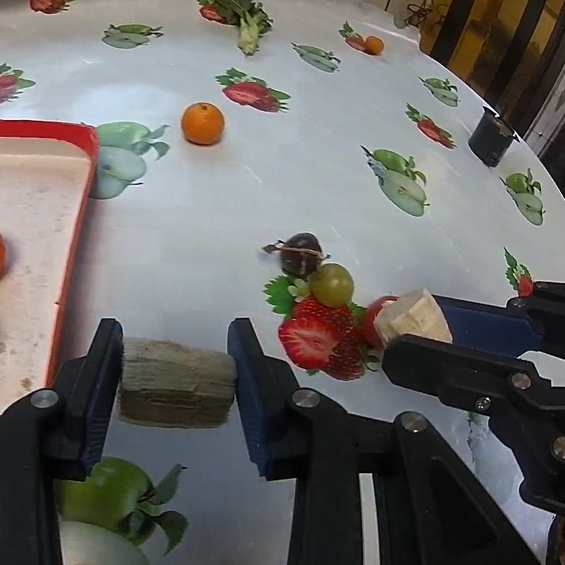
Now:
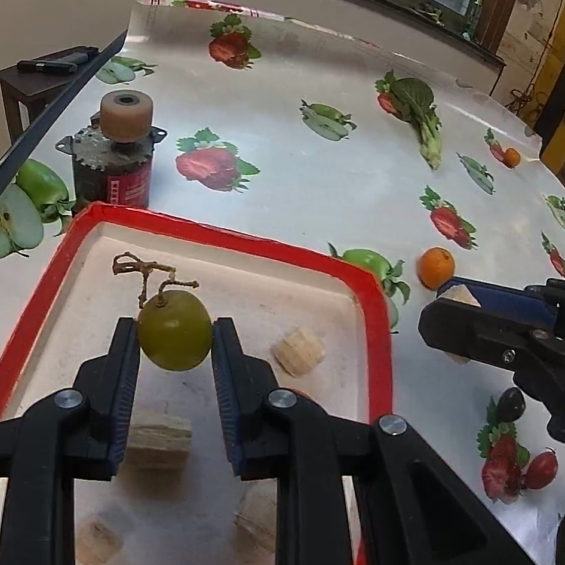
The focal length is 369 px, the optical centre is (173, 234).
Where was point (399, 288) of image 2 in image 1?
[154, 148]
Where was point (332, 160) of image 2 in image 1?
[118, 62]
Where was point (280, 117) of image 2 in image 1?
[80, 41]
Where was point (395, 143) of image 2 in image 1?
[206, 41]
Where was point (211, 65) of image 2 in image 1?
[29, 16]
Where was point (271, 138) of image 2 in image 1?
[60, 58]
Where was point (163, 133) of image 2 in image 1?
out of view
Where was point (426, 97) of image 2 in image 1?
out of view
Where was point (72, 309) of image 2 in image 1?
out of view
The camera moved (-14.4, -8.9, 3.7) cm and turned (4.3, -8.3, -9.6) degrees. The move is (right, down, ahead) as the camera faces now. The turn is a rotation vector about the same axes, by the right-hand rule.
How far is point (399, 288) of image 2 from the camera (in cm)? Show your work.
Same point in image 1: (154, 148)
Lens distortion: too large to triangulate
Estimated depth ≈ 25.4 cm
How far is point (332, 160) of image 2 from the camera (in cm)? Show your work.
Same point in image 1: (118, 62)
Lens distortion: too large to triangulate
Estimated depth ≈ 36.0 cm
